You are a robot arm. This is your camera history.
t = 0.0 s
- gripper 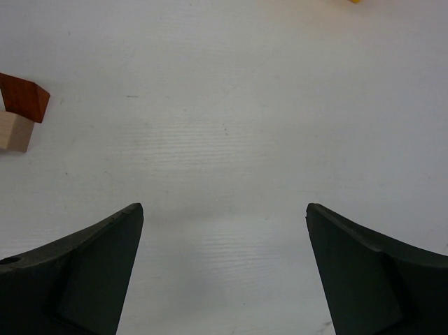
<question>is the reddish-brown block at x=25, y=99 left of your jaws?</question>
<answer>Yep.</answer>
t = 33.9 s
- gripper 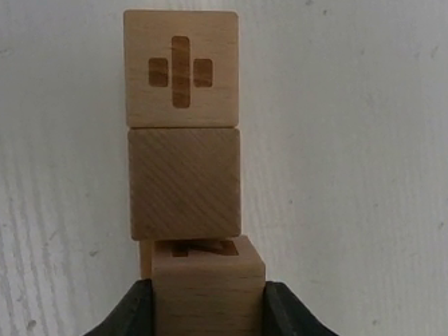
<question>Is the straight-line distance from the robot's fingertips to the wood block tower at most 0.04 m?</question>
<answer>Yep.</answer>
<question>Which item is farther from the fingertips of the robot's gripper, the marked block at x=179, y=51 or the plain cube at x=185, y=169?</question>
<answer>The marked block.</answer>
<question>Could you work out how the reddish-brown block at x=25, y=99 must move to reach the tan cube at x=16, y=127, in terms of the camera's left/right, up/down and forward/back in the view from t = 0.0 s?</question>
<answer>Left: 0.000 m, down: 0.025 m, back: 0.009 m.</answer>
